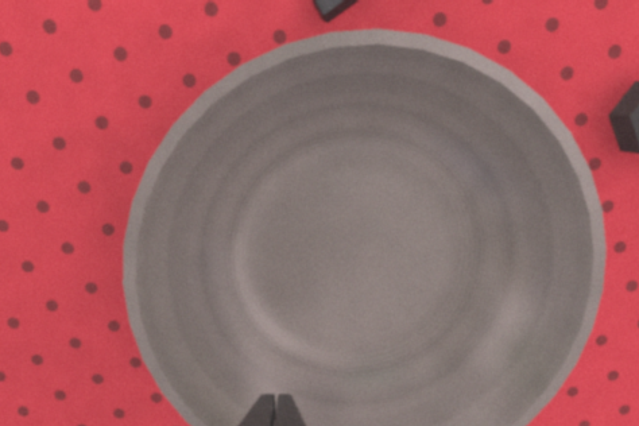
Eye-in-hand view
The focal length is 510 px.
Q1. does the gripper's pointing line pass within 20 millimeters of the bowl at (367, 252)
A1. No.

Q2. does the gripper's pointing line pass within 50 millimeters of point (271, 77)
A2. No.

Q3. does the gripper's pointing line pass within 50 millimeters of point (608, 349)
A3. No.

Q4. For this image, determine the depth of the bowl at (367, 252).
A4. The estimated depth of the bowl at (367, 252) from the camera is 148 millimeters.

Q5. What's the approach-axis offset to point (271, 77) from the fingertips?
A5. Point (271, 77) lies ahead of the gripper tips, along the gripper axis, by 7 millimeters.

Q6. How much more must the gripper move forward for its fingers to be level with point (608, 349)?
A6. The forward offset of point (608, 349) from the gripper's fingertips along the gripper's pointing direction is 37 millimeters.

